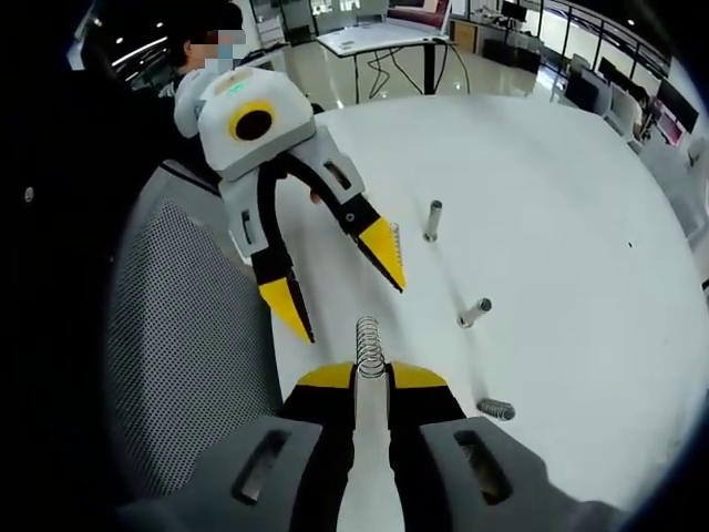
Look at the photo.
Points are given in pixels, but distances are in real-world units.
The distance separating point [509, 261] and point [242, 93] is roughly 11.5 inches.
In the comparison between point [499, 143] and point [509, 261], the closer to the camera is point [509, 261].
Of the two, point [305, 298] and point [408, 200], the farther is point [408, 200].
